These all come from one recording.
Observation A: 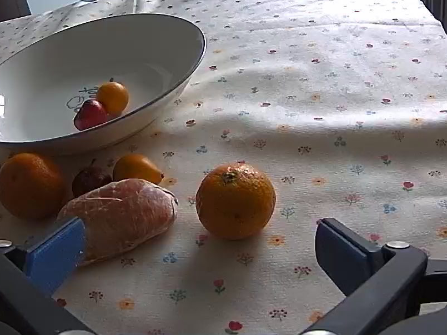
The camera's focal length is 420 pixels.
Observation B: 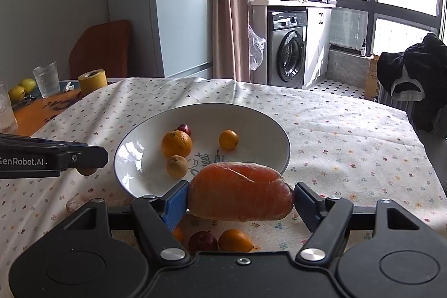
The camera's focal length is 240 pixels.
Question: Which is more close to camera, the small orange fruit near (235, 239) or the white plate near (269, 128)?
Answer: The small orange fruit.

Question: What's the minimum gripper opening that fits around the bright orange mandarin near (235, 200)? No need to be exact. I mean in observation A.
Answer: 4 centimeters.

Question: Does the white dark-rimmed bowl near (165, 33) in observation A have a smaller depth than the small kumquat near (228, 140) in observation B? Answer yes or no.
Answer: No.

